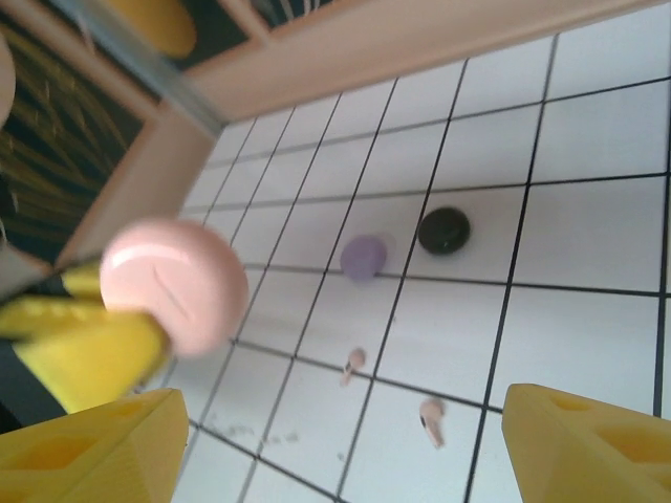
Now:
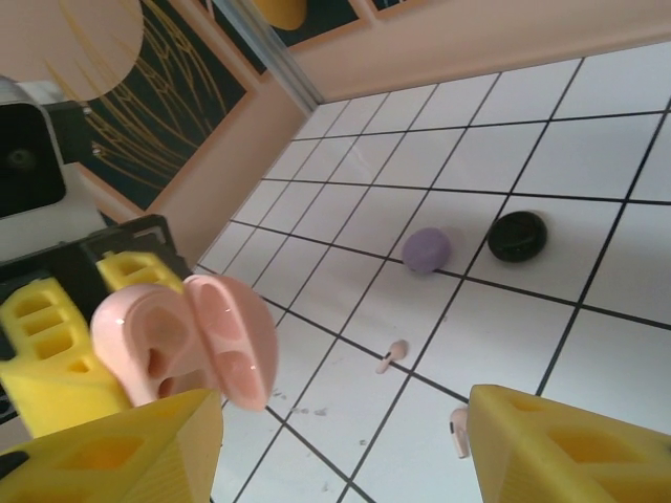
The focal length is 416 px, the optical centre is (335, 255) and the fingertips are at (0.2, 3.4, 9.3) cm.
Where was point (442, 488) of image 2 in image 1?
[427, 481]
